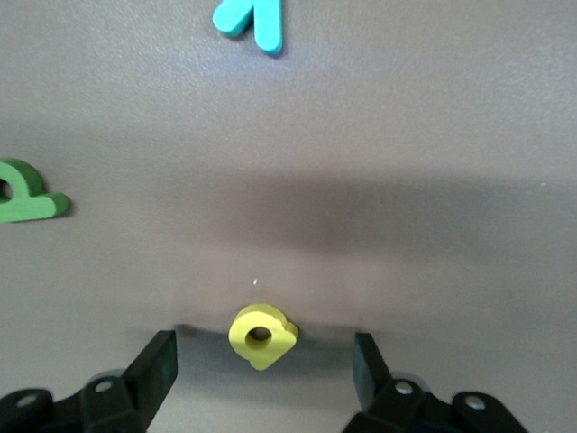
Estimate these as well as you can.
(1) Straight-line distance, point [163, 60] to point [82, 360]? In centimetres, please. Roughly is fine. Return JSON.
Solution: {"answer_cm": 14}
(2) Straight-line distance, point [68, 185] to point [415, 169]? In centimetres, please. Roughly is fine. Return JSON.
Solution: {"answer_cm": 14}
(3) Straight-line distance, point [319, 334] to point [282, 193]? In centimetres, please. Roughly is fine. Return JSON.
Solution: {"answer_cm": 6}
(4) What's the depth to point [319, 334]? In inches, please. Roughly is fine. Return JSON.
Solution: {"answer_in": 6}
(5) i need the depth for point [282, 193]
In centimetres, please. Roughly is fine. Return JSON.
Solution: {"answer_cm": 14}
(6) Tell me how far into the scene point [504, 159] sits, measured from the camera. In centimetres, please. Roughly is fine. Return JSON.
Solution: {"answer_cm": 13}
